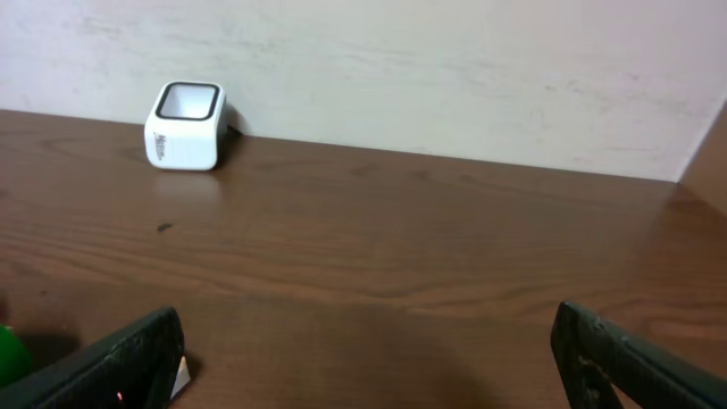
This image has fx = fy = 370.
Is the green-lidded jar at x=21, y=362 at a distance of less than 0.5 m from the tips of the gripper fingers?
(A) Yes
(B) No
(A)
